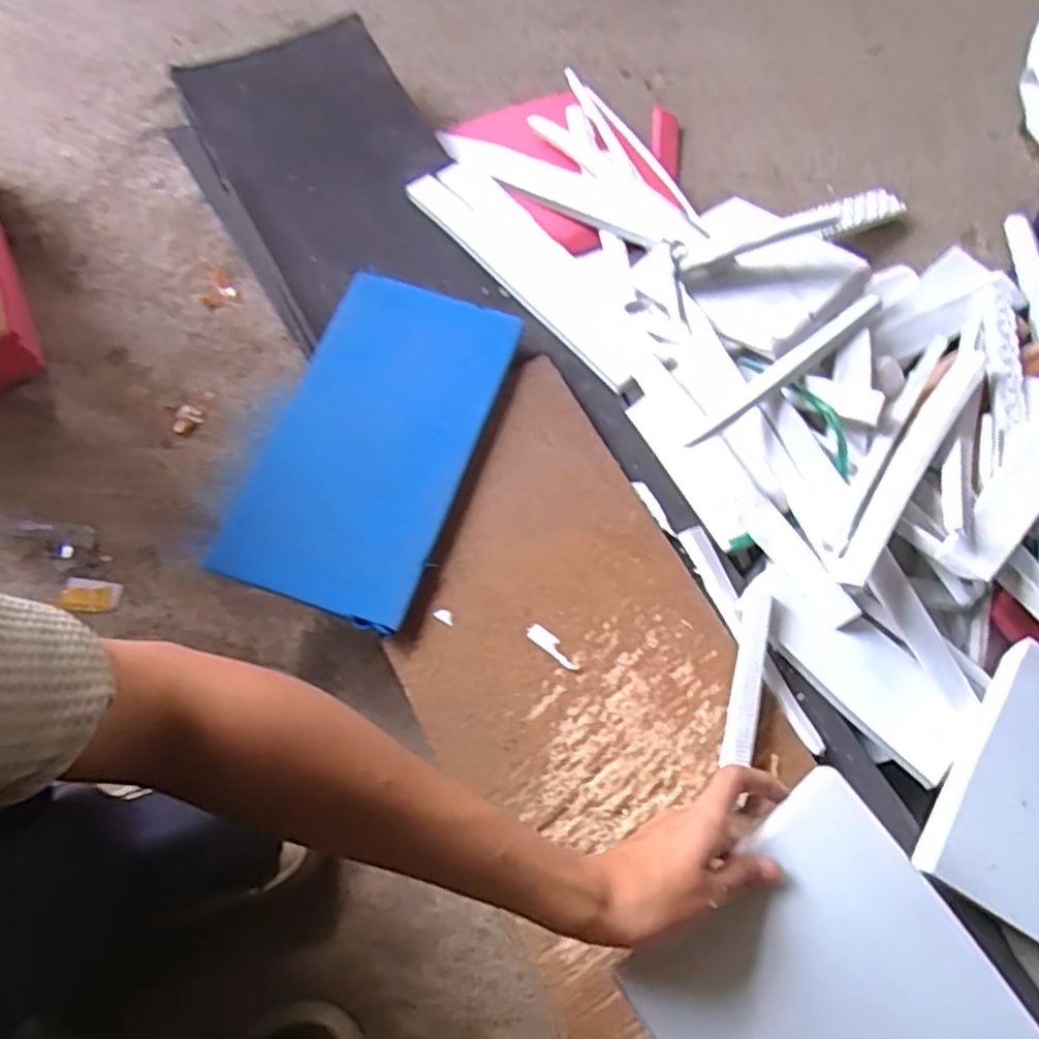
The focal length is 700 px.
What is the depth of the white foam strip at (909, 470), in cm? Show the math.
Edge pixels: (975, 352), (842, 583)
Physical size ≈ 20.4 cm
Size in the image = √((975 - 842)² + (583 - 352)²) = 267 px
Distance = focal length · physical size / size in the image = 700 · 20.4 / 267 = 53.5 cm
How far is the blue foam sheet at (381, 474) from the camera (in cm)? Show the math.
Edge pixels: (427, 288), (296, 601)
Physical size ≈ 26.1 cm
Size in the image = √((427 - 296)² + (601 - 288)²) = 339 px
Distance = focal length · physical size / size in the image = 700 · 26.1 / 339 = 53.9 cm
